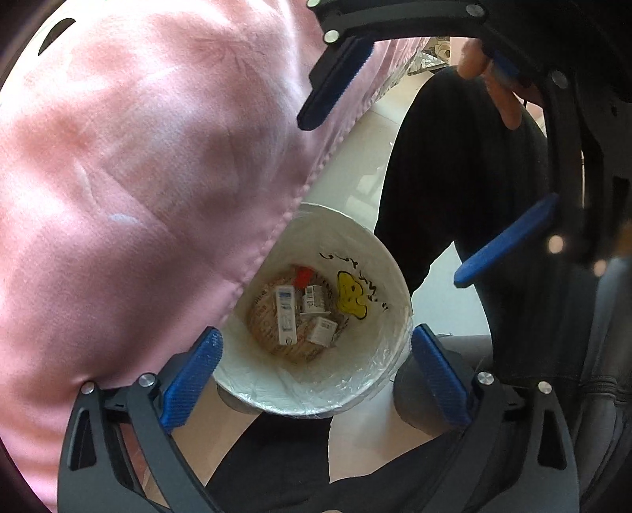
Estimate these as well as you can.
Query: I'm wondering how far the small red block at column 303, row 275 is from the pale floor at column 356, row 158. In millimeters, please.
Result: ~457 mm
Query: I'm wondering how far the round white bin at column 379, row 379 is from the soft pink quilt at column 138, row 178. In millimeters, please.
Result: ~274 mm
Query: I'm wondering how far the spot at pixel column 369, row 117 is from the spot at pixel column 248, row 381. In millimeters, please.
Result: ~930 mm
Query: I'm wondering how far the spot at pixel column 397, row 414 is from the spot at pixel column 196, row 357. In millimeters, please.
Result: ~600 mm
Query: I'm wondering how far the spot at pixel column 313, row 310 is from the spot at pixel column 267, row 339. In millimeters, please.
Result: ~119 mm
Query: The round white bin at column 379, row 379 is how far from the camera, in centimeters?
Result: Around 24.3 cm.
